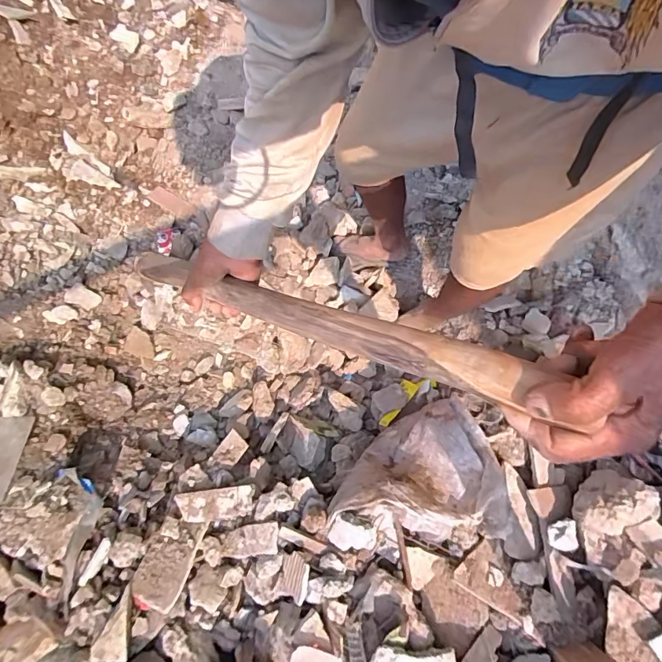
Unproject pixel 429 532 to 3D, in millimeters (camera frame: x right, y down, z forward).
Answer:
(161, 324, 766)

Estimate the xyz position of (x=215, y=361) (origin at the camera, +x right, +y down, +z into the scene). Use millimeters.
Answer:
(-296, 72, 1119)

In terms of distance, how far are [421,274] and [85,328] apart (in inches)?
34.48

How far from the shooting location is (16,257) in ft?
3.433

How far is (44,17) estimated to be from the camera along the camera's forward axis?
1188 millimetres

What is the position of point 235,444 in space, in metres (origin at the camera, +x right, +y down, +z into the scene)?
(-0.194, 0.222, 0.905)

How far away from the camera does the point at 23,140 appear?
3.614ft

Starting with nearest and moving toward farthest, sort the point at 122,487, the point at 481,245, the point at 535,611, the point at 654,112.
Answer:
the point at 654,112 → the point at 481,245 → the point at 535,611 → the point at 122,487

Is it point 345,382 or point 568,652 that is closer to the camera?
point 568,652

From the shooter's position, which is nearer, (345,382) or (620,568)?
(620,568)

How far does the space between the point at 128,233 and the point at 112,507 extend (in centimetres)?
71.1

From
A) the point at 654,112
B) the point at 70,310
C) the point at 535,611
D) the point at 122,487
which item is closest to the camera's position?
the point at 654,112

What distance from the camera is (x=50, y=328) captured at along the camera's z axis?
3.313 ft

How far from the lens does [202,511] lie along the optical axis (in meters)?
0.797

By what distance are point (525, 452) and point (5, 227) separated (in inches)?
51.71

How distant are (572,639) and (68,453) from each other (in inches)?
36.09

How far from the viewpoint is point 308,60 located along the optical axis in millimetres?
362

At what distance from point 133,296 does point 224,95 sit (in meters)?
0.653

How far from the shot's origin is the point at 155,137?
1.191m

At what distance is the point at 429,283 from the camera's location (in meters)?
1.224

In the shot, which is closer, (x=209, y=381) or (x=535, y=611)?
(x=535, y=611)

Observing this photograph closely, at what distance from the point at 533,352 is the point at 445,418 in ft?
1.061

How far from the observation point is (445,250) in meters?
1.222
